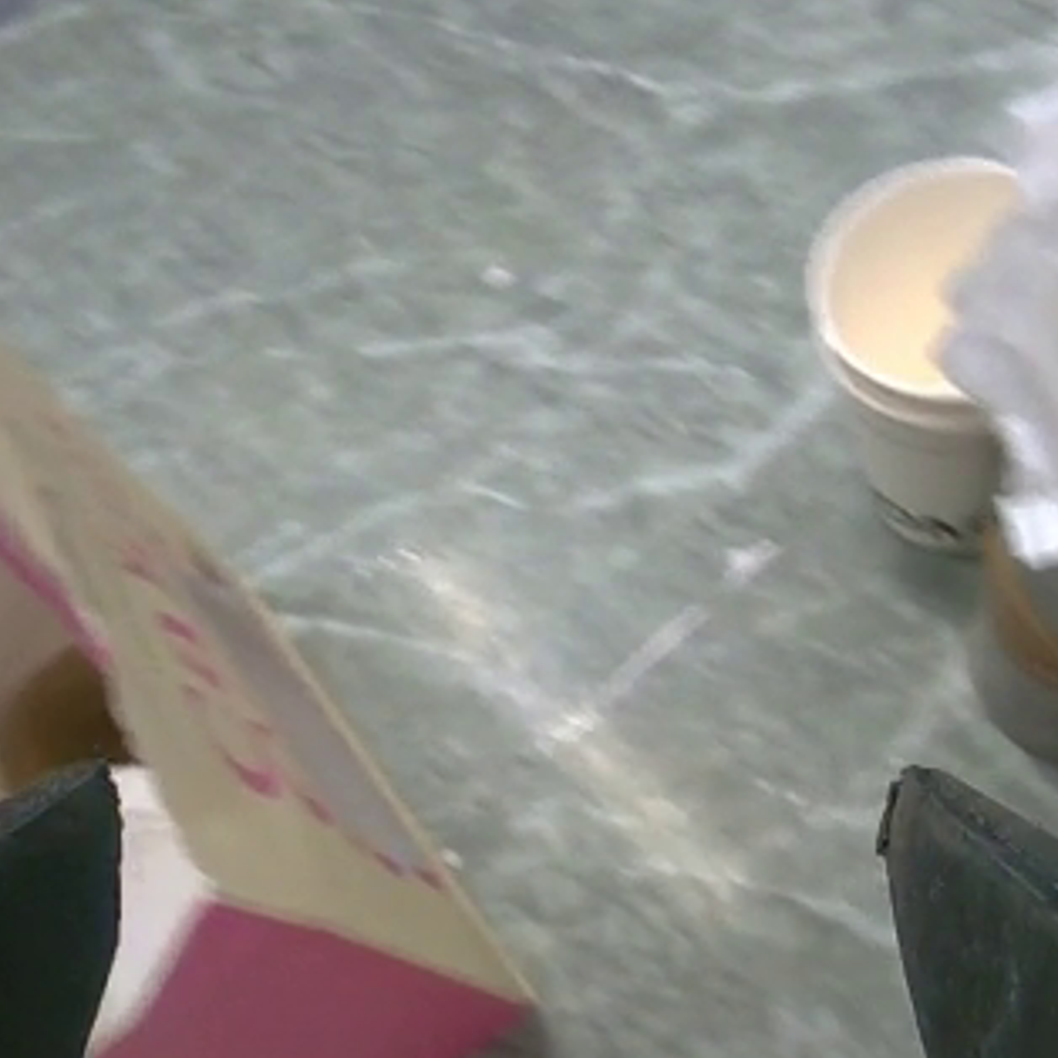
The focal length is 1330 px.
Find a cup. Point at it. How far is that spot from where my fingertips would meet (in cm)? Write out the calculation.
Where the fingertips would meet: at (502, 794), depth ≈ 14.9 cm
Cup: at (904, 234), depth ≈ 42.1 cm
Forward = object depth - fingertip depth = 42.1 - 14.9 = 27.2 cm
Right of the fingertips ≈ 11.8 cm
Down from the fingertips ≈ -14.5 cm
Distance = sqrt(forward^2 + right^2 + down^2) = sqrt(27.2^2 + 11.8^2 + (-14.5)^2) = 33.0 cm
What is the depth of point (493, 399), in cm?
56.8
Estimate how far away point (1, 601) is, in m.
0.47
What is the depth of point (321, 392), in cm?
58.6
